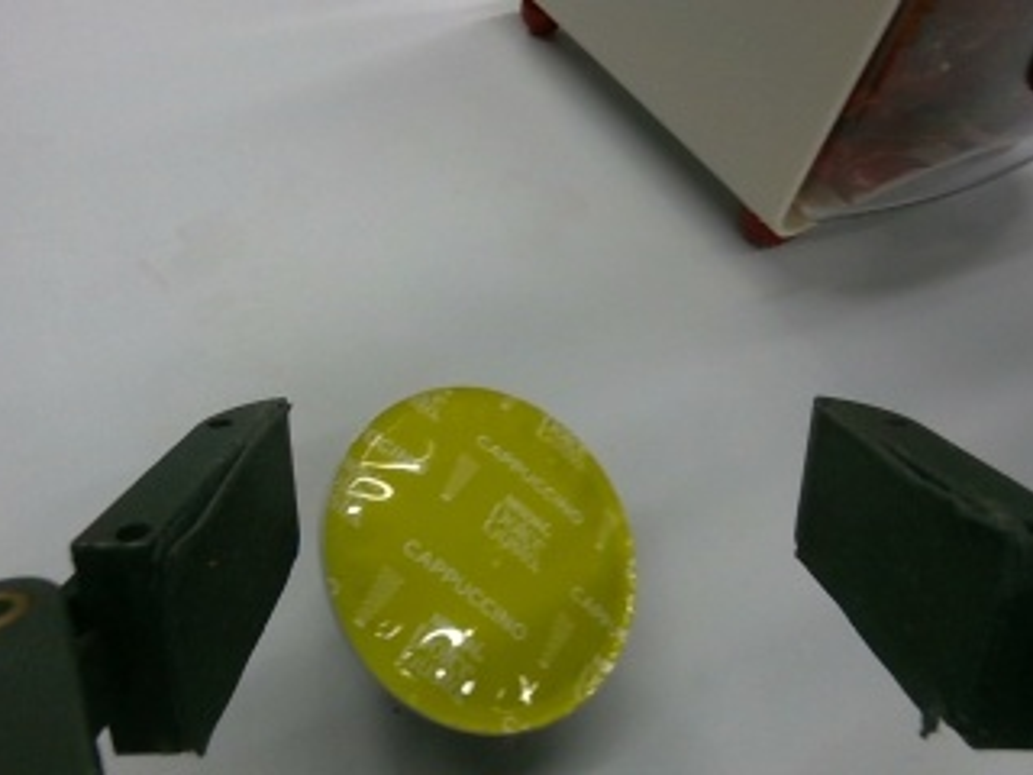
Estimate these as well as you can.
Roughly how far is the dispenser seen at x=779, y=98 from the yellow coffee capsule seen at x=482, y=560 in the actual scene?
12.6 centimeters
Wider than 10 centimeters? I mean the yellow coffee capsule. Yes or no?
no
In terms of distance to the camera, which is greater: the yellow coffee capsule or the dispenser?
the dispenser
